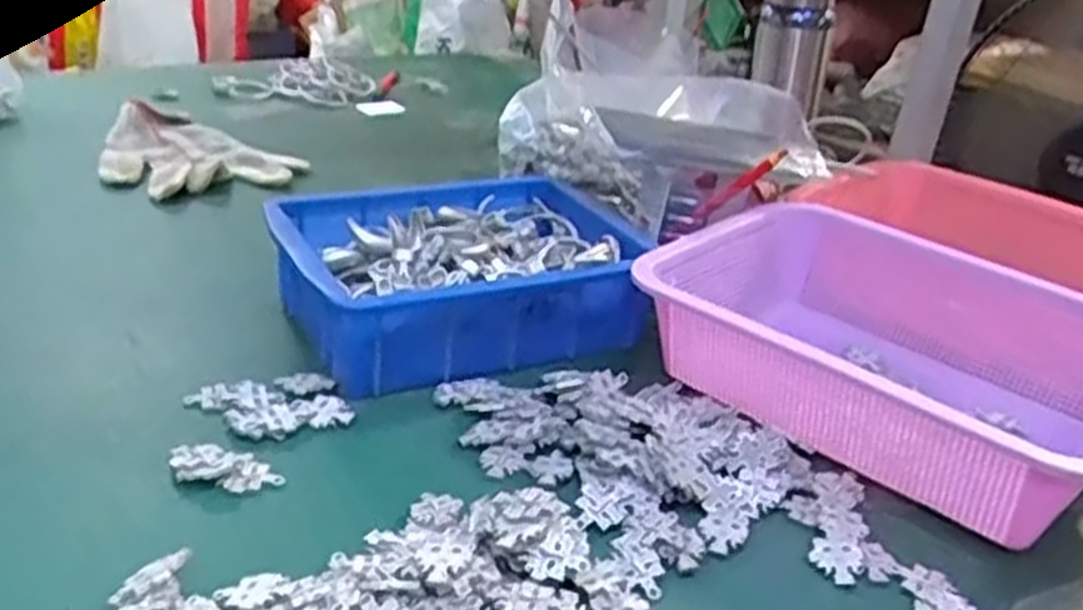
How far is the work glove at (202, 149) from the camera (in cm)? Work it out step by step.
Edge pixels: (120, 106), (304, 172)
Physical span ~ 18.6 cm
Apparent span = sqrt((304 - 120)**2 + (172 - 106)**2) = 195 px
Focal length ~ 970 px
Depth = focal length * physical span / apparent span = 970 * 18.6 / 195 = 92.5 cm
